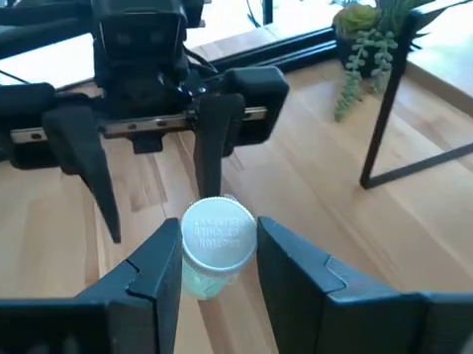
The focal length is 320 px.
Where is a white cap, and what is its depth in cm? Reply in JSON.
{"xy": [218, 221], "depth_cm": 10.7}
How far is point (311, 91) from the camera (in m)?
0.475
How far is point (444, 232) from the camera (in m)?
0.294
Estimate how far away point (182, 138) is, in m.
0.451
